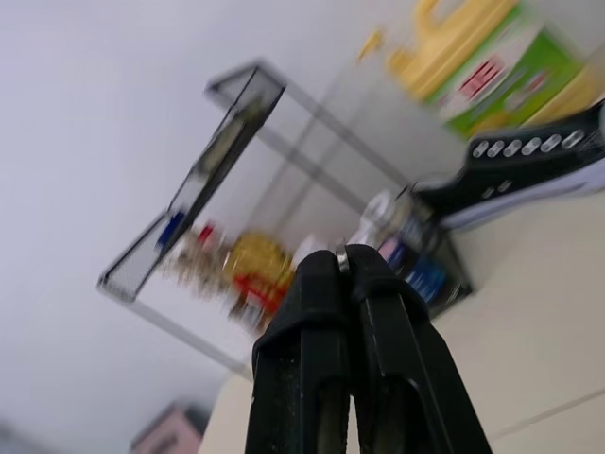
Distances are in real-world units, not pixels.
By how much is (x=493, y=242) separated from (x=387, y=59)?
0.824 feet

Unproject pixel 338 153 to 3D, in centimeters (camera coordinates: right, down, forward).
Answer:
(6.5, -11.7, 59.5)

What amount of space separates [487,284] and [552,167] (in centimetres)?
13.0

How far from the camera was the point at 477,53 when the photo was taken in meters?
0.40

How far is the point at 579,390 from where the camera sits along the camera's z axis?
25.6cm

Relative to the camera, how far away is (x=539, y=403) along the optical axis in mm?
273

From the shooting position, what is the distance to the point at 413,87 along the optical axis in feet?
1.46

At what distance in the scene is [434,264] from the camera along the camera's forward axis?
0.42 metres

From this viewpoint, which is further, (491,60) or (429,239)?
(429,239)

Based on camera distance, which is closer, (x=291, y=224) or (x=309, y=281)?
(x=309, y=281)

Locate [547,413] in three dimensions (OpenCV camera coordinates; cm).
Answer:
(17.8, 13.3, 26.4)

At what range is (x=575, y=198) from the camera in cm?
36.0

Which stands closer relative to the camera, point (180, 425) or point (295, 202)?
point (295, 202)

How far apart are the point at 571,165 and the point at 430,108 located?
171 millimetres

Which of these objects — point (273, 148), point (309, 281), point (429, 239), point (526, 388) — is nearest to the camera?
point (309, 281)

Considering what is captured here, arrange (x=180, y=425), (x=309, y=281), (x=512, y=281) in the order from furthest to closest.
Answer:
(x=180, y=425), (x=512, y=281), (x=309, y=281)

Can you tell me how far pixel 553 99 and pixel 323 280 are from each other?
465mm

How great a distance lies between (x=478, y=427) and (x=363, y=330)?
0.86 inches

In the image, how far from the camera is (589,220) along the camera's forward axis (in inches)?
13.02

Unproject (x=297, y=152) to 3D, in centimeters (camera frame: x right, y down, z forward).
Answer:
(-0.1, -12.1, 60.6)

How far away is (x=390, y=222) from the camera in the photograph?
480 mm

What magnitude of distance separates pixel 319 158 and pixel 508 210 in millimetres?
290

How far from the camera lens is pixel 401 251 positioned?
41.6 centimetres
